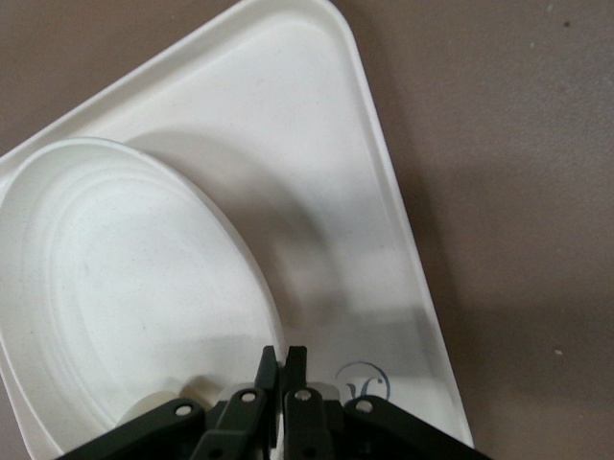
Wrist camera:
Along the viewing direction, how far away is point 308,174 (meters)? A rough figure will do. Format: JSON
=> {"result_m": 0.16}
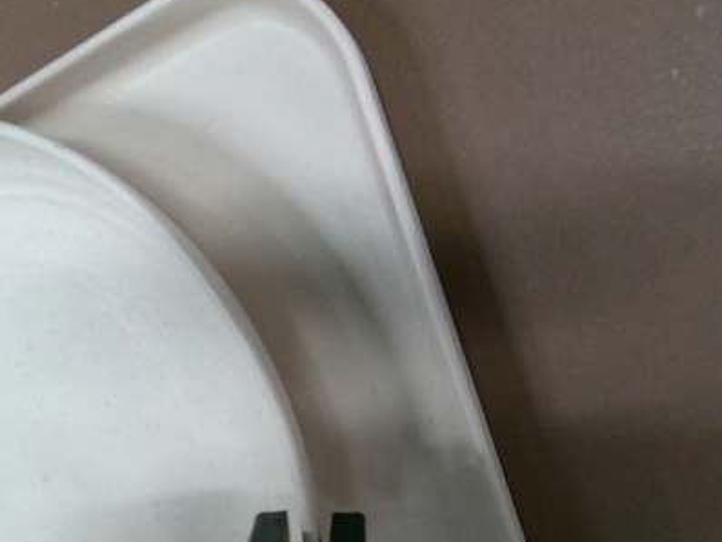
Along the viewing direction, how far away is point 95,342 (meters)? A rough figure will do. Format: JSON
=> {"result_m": 0.18}
